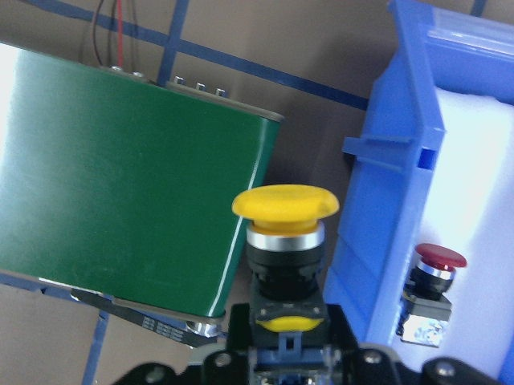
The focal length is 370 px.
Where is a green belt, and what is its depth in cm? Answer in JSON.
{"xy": [120, 176], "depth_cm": 25.3}
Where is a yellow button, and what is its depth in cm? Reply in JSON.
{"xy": [286, 205], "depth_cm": 13.8}
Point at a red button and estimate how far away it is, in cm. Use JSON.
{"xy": [434, 269], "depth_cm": 29.0}
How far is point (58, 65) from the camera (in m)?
0.237
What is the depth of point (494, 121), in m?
0.302
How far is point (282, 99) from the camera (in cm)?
31.7
